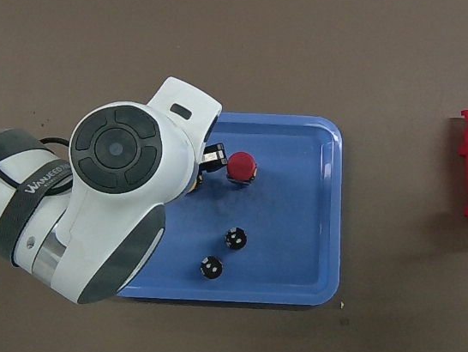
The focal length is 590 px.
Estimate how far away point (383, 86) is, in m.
0.876
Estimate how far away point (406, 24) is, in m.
0.885
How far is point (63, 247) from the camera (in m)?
0.471
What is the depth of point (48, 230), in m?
0.474
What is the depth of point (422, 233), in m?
0.848
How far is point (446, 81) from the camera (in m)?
0.879
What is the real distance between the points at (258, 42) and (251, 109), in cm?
10.2
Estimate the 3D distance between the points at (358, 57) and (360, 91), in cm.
5.2
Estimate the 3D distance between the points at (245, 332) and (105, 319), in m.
0.201
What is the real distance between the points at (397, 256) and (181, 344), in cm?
33.4
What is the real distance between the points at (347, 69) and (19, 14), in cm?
50.1
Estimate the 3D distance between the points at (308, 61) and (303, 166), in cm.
16.1
